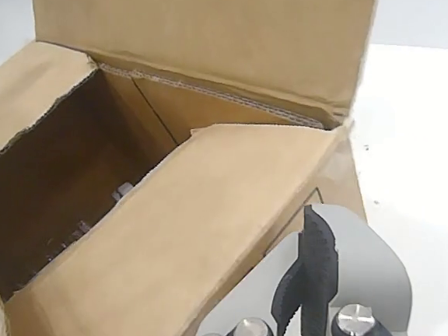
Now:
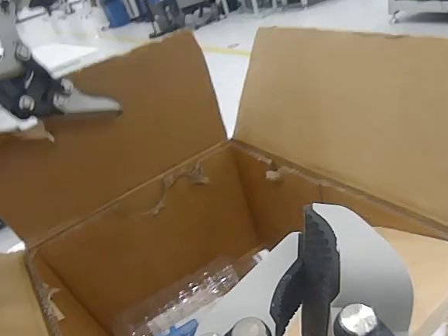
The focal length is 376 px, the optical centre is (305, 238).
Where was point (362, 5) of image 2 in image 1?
out of view
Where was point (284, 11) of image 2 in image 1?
out of view
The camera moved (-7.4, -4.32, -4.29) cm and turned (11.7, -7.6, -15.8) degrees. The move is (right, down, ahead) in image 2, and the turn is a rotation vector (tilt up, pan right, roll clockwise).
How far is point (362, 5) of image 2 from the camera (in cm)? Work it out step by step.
Same point in image 1: out of view, so can't triangulate
Depth by eye ~ 405.5 cm
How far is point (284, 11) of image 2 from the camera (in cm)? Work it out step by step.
Same point in image 1: out of view, so can't triangulate
Depth by eye ~ 455.5 cm
